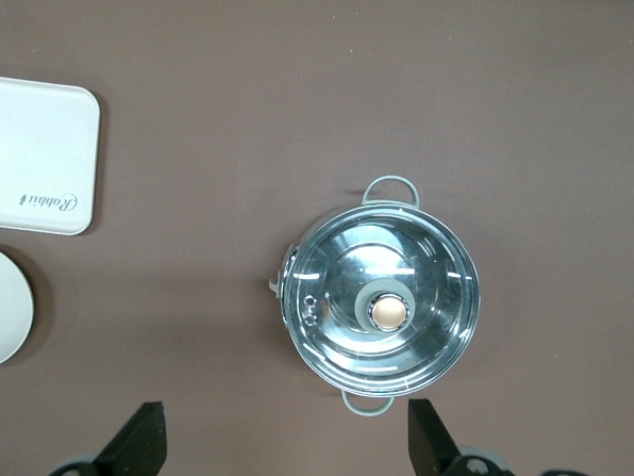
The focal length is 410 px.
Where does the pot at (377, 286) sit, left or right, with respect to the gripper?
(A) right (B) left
(A)

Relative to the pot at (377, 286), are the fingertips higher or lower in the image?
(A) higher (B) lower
(B)

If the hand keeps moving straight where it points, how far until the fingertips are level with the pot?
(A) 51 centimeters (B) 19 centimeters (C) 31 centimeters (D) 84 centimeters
(C)

